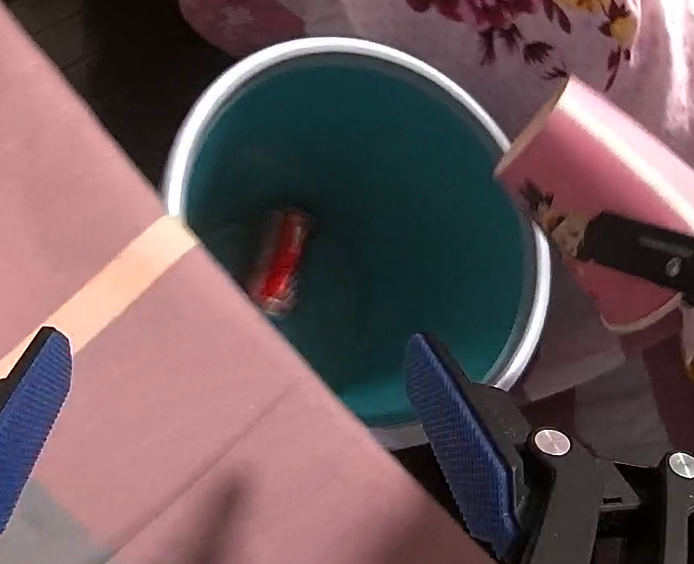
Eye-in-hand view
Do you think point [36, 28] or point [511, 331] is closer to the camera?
point [511, 331]
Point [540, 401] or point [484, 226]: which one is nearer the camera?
point [484, 226]
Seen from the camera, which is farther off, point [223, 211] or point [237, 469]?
point [223, 211]
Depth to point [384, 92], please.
325 millimetres
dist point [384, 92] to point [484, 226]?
115 millimetres
